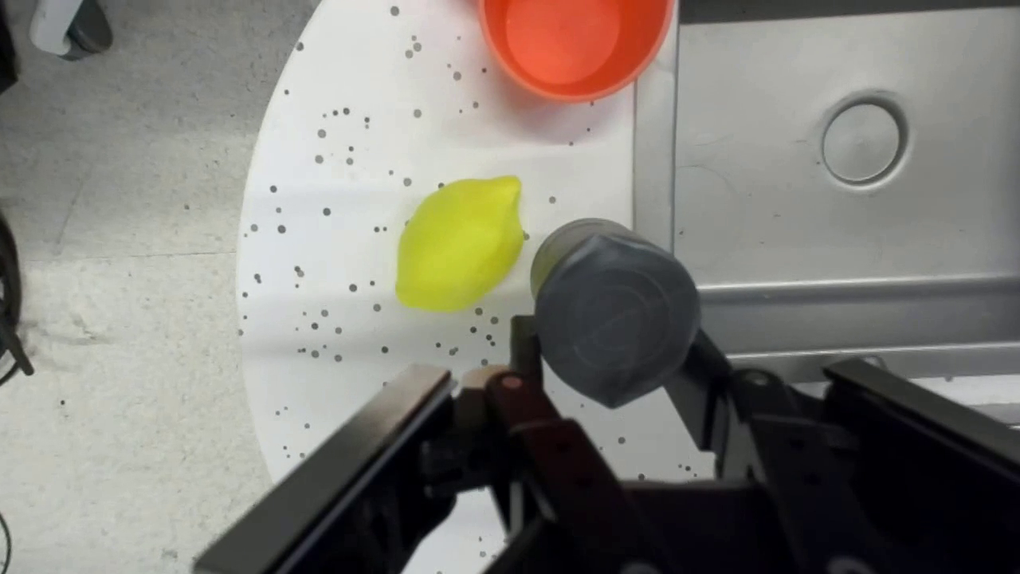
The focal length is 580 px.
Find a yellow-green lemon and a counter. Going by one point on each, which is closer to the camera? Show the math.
Yellow-green lemon: at (460, 243), depth ≈ 20.0 cm
Counter: at (359, 207), depth ≈ 23.0 cm
Compare the depths: 20.0 < 23.0
Closer to the camera: yellow-green lemon
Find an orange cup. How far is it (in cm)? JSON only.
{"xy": [568, 39], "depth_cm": 21.2}
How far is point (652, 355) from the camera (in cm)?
14.5
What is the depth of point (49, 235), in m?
0.805
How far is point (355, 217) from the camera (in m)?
0.231
